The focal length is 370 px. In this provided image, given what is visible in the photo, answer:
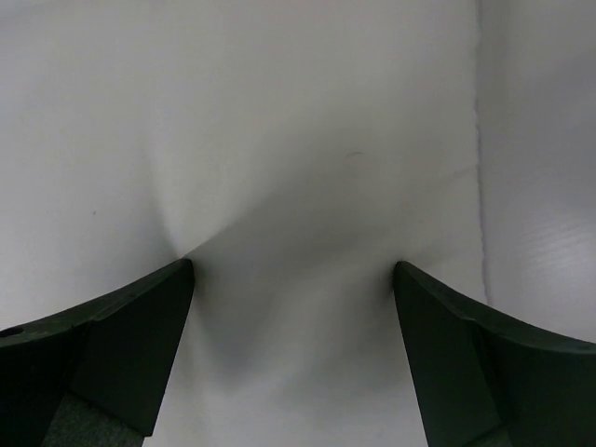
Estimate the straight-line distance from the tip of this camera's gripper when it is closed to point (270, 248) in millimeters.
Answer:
12

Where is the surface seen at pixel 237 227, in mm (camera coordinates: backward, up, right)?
(-153, -2, -28)

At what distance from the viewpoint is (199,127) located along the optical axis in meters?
0.146

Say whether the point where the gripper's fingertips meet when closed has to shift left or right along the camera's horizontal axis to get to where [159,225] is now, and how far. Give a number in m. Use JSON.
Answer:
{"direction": "left", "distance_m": 0.055}

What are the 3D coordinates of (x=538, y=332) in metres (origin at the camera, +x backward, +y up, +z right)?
(-0.076, -0.023, 0.050)

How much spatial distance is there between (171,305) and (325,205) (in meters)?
0.070

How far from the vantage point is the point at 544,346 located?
6.4cm

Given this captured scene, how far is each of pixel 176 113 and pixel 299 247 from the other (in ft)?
0.240

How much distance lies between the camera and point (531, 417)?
61 mm

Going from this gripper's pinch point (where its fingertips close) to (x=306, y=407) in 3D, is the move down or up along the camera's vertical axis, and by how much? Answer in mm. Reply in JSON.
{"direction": "down", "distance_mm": 65}

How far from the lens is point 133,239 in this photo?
6.13 inches

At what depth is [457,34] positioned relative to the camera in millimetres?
138

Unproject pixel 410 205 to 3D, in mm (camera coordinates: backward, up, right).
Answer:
(-150, 7, 44)

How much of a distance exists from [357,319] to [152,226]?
0.315 ft

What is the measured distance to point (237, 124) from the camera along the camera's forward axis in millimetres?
145

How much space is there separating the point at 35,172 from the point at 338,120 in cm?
12.6

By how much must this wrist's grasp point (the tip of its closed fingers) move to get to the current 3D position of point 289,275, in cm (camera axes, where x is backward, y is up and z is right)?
(-0.6, -0.4, 0.0)

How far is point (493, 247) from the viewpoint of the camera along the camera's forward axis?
0.497 ft

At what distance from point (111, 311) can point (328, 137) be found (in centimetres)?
9.7

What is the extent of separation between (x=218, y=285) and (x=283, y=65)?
9.4 centimetres

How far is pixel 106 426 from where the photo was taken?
3.42 inches

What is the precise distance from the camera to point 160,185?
15.1cm
